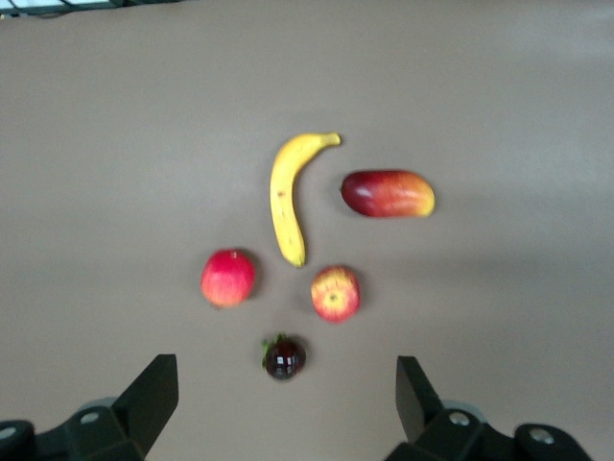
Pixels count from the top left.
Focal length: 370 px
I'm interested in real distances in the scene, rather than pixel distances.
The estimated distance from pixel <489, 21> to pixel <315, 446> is 66 centimeters.
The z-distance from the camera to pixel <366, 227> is 54 centimeters.
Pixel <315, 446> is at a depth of 59 centimeters.
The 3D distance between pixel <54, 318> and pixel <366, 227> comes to 54 centimeters.
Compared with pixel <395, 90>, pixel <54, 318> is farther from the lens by 11 centimeters.
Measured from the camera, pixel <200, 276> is 58 centimeters away.
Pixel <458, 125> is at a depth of 50 centimeters.
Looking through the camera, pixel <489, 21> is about 48 centimeters away.
